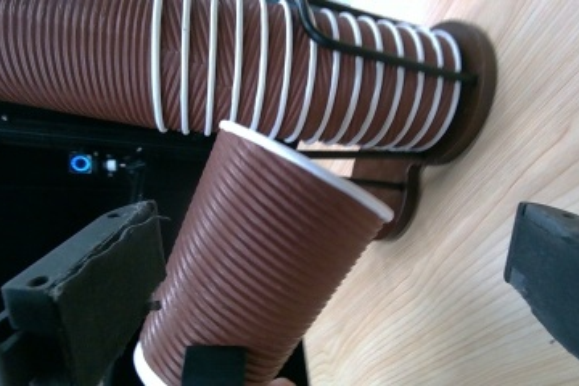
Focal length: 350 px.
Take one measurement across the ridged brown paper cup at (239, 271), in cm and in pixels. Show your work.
Actual size ≈ 6.7 cm
Endpoints: (174, 246), (324, 305)
Size in the image = √((324 - 174)² + (305 - 246)²) = 161 px
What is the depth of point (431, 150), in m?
0.258
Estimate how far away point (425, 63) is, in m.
0.213
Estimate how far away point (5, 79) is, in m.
0.179
